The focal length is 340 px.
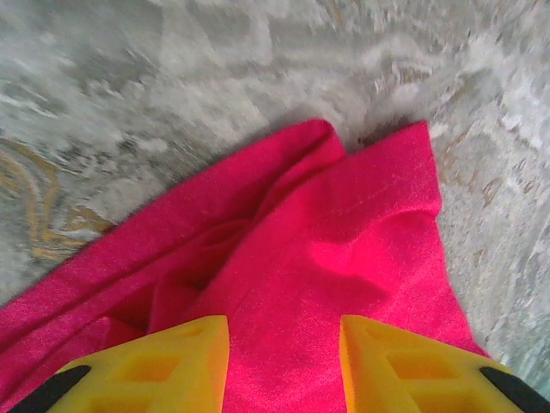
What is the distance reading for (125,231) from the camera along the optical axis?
97 mm

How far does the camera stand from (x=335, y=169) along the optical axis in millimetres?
117

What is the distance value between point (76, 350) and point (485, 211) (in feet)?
0.626

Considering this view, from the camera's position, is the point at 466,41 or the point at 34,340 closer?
the point at 34,340

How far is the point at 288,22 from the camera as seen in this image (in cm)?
9.5

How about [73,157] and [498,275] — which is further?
[498,275]

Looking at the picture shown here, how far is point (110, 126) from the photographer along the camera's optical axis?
8.6 centimetres

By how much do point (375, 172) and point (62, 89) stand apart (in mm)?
98

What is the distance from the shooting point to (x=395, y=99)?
4.79 inches

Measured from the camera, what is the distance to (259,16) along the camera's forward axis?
91 millimetres

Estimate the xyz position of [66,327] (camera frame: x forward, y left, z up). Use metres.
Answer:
(0.098, 0.062, -0.035)

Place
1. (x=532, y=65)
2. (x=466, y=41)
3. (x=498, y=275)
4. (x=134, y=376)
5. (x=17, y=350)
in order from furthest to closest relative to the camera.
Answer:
(x=498, y=275) > (x=532, y=65) > (x=466, y=41) > (x=17, y=350) > (x=134, y=376)

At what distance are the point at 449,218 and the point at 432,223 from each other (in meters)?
0.027

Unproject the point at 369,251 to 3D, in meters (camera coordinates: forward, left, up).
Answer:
(0.135, -0.036, -0.018)

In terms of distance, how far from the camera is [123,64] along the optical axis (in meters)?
0.082

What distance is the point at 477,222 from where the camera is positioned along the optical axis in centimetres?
17.8

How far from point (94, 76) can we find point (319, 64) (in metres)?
0.062

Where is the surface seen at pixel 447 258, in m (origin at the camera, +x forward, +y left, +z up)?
(0.179, -0.090, -0.027)

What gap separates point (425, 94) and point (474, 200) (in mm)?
72

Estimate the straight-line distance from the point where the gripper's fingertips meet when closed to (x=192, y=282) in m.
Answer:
0.035

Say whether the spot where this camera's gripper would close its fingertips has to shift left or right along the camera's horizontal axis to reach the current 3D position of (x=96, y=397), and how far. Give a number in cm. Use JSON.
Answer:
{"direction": "left", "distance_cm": 3.2}

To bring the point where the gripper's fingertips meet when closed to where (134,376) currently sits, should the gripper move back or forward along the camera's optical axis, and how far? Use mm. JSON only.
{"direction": "back", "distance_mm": 27}

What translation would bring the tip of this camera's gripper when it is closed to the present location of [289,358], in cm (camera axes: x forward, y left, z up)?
(3.9, -0.3, -2.4)

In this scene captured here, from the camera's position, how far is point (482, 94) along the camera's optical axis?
0.460 feet

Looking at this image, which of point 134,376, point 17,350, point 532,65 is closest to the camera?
point 134,376

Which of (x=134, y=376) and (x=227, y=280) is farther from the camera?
(x=227, y=280)

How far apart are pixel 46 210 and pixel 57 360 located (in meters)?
0.046
